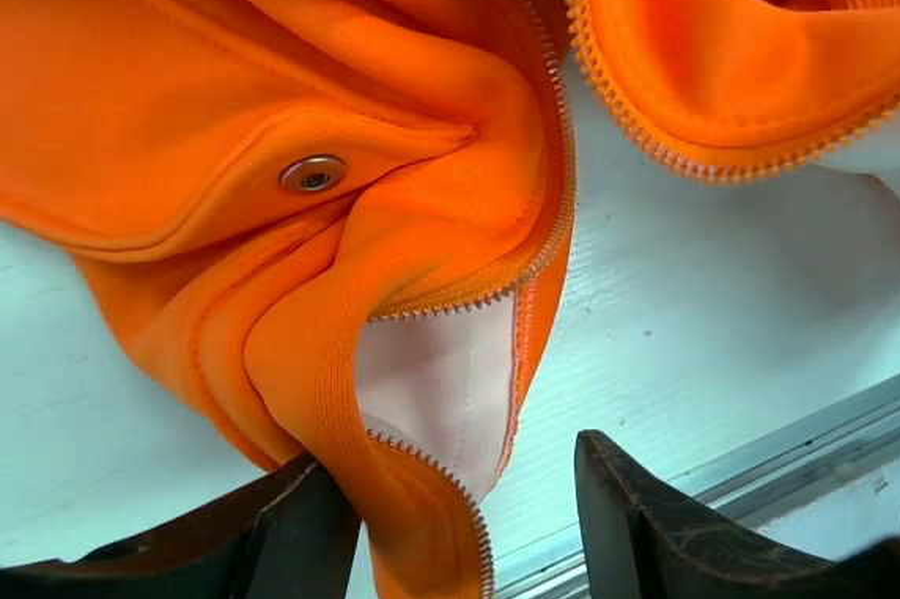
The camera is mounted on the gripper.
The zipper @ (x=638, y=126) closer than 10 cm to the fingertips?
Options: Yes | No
Yes
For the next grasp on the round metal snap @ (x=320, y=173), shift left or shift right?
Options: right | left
left
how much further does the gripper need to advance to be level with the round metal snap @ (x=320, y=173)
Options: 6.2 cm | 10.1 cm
6.2 cm
